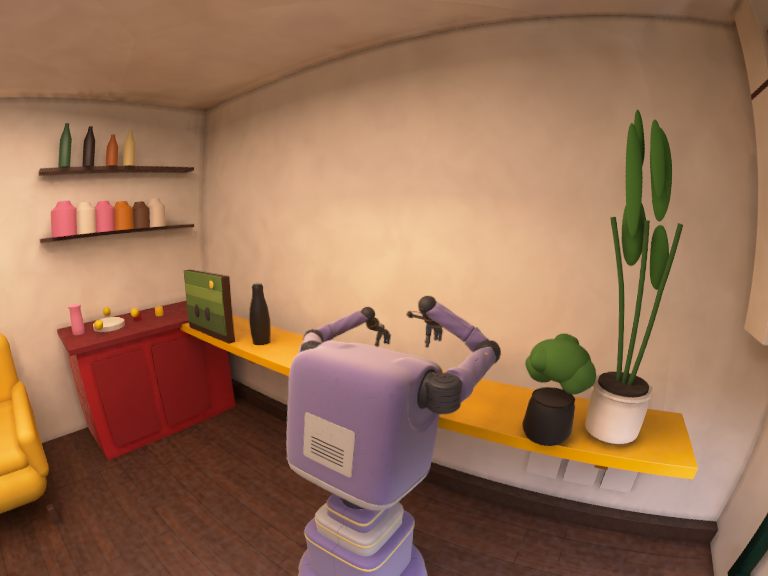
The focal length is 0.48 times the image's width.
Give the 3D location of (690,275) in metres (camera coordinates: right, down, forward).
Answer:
(1.354, -0.055, 1.230)

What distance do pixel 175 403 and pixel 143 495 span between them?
32.88 inches

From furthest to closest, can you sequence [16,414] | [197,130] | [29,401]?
[197,130]
[29,401]
[16,414]

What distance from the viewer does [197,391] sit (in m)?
2.585

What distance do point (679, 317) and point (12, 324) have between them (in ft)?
13.352

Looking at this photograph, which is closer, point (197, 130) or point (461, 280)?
point (461, 280)

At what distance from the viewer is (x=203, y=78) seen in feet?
6.992

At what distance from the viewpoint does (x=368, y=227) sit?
2.122 m

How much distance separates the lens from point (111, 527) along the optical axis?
1359mm

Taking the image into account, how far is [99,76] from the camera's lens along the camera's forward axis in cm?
165.3

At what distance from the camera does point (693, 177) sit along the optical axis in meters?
1.152

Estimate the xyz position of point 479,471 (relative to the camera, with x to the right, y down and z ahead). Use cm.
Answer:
(57.2, 109.9, 196.7)

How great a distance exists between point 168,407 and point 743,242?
11.930ft

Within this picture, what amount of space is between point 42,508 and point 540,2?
3903mm

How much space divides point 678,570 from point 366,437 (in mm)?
1872

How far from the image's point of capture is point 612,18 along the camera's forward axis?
1.173 m

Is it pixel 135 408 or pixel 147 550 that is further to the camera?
pixel 135 408

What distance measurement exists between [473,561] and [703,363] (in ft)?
4.787

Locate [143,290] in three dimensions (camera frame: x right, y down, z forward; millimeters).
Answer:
(-2057, 21, 2687)

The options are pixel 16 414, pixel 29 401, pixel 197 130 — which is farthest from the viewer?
pixel 197 130

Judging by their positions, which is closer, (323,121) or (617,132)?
(617,132)

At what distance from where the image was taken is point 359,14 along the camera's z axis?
148.9 cm

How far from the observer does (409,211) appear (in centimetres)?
196.0
